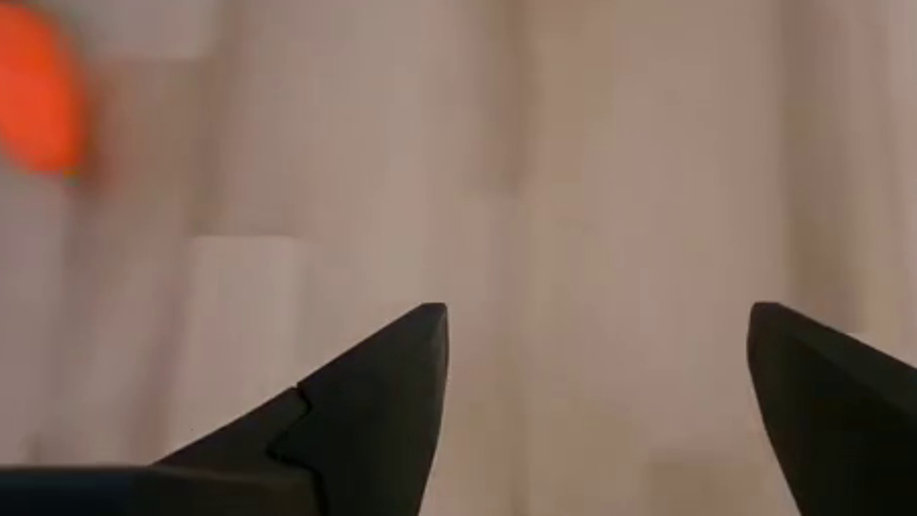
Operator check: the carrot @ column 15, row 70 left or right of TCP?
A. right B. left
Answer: B
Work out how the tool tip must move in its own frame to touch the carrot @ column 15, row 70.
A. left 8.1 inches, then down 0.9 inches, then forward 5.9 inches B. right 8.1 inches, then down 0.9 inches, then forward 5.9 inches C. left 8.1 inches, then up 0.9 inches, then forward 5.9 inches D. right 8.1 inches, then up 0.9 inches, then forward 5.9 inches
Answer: C
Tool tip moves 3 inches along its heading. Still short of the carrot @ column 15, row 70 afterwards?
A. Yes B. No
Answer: A
